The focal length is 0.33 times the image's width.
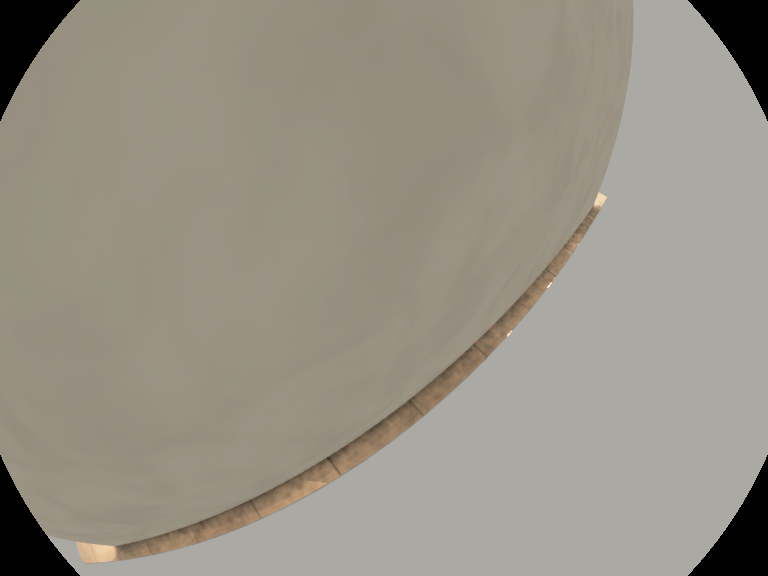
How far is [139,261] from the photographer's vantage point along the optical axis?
15.0cm

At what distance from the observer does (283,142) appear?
0.19 metres

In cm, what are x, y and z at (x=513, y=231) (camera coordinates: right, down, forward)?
(38.9, -17.0, 67.7)

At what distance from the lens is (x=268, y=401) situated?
39.8cm

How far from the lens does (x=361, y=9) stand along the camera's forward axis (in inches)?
5.11

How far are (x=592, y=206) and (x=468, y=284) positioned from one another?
294.1cm

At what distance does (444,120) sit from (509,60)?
0.669 ft

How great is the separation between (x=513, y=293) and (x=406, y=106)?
119.0 cm

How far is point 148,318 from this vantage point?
0.18 metres

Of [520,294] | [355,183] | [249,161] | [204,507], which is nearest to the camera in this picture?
[249,161]

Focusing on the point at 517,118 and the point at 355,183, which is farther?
the point at 517,118

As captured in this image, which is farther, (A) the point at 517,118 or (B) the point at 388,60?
(A) the point at 517,118

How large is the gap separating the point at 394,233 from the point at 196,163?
0.880 ft

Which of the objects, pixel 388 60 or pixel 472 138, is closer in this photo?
pixel 388 60

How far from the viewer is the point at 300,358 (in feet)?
1.27

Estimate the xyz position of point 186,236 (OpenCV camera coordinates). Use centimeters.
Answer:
(-17.7, -4.6, 17.5)

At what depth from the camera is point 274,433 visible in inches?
19.11

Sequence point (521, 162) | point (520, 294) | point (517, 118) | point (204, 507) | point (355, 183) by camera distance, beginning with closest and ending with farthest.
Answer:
1. point (355, 183)
2. point (517, 118)
3. point (521, 162)
4. point (204, 507)
5. point (520, 294)

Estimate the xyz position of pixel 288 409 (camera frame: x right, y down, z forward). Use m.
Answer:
(-0.199, 0.254, 0.459)

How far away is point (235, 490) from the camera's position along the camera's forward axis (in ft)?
1.88

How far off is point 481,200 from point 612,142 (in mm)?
2590

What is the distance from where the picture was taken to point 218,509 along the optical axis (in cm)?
60.8

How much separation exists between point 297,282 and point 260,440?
441 mm
